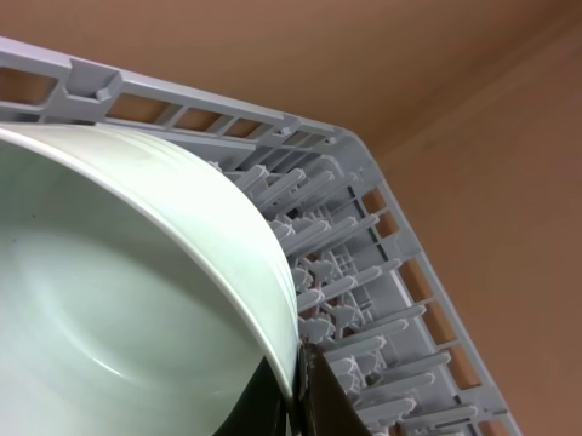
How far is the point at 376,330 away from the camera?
422 millimetres

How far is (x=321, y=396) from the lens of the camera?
0.066 metres

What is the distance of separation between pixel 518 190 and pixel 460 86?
0.586ft

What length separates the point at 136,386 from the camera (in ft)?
0.456

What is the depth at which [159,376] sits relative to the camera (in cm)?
14.2

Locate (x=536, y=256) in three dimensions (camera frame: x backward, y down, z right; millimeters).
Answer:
(-570, 56, 359)

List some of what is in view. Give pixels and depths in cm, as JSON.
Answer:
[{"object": "bowl", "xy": [67, 304], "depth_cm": 13.4}, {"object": "pegs", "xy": [369, 279], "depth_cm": 45.0}]

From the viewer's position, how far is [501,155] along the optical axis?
59.6cm

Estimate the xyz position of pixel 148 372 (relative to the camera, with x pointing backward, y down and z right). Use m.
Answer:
(-0.141, 0.056, -0.051)

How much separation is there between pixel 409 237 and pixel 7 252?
1.342 ft

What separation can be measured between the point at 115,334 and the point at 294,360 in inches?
3.42

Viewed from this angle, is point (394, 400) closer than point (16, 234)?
No

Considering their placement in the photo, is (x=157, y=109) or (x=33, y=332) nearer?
(x=33, y=332)

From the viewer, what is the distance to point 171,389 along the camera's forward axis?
0.461ft

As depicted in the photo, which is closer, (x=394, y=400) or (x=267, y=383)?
(x=267, y=383)

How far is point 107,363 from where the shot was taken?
0.139 metres

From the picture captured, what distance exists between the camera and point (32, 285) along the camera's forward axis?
128 mm

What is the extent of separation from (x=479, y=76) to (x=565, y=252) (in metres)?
0.282
